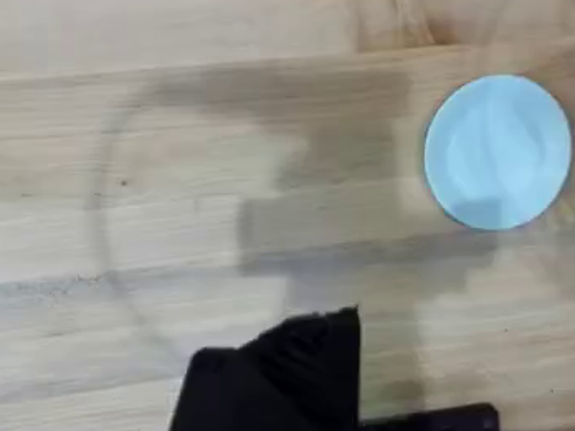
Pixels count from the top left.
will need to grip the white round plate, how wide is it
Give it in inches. 4.5
